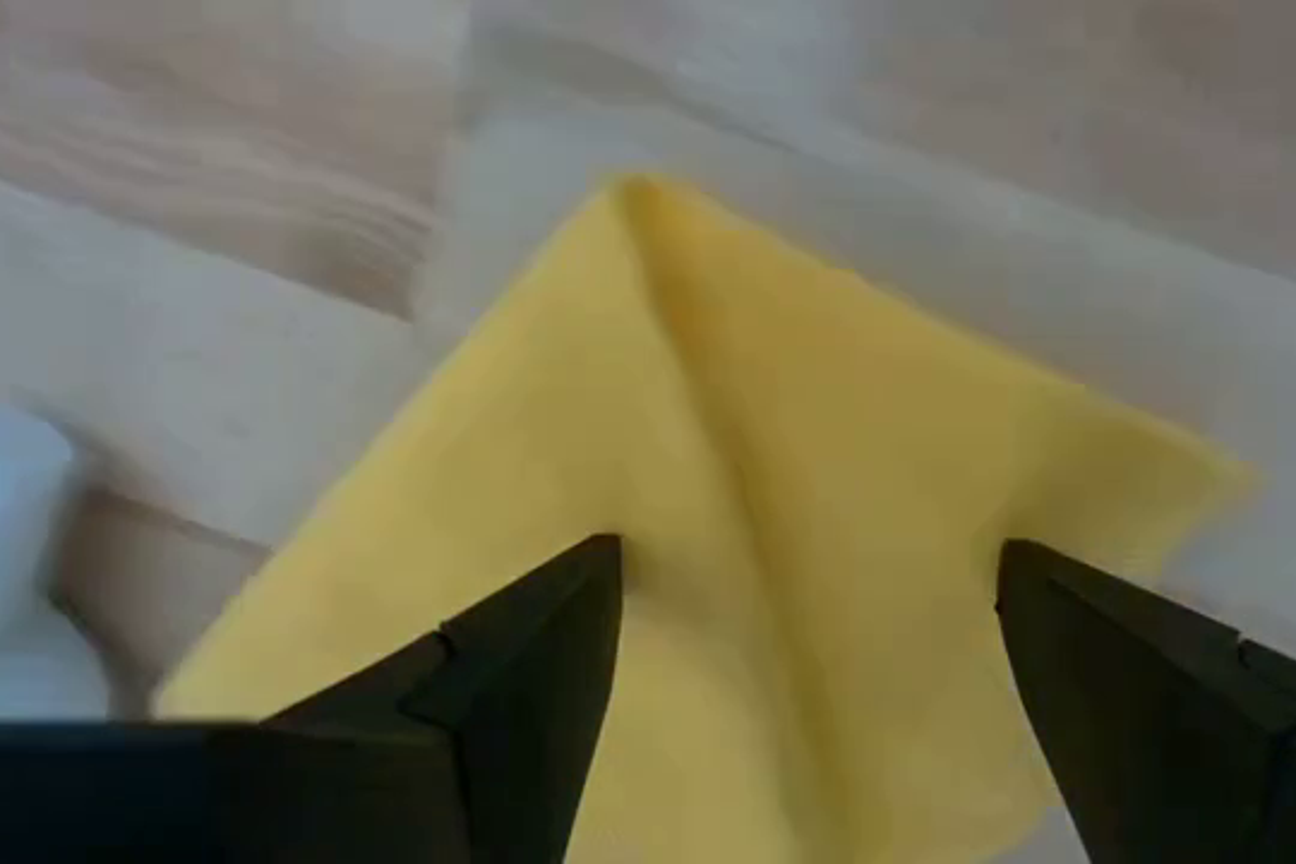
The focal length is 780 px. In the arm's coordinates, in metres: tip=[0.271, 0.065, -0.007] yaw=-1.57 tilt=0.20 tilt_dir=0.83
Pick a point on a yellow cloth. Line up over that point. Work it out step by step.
Yellow cloth: at (764, 481)
Where the gripper would land: (816, 558)
Offset right in the picture ≈ -0.008 m
Offset up in the picture ≈ 0.011 m
Picture right, in the arm's axes = (cos(yaw), sin(yaw)) = (cos(-1.57), sin(-1.57)) = (0.001, -1.000)
Picture up, in the arm's axes = (-sin(yaw), cos(yaw)) = (1.000, 0.001)
Move = offset right × picture right + offset up × picture up = -0.008 × (0.001, -1.000) + 0.011 × (1.000, 0.001) = (0.011, 0.008) m
New position = tip + move = (0.271, 0.065) + (0.011, 0.008) = (0.282, 0.073) m
Length of the move = √(0.011² + 0.008²) = 0.014 m
Lined up before the move (within 0.02 m)? 0.014 < 0.02, so yes
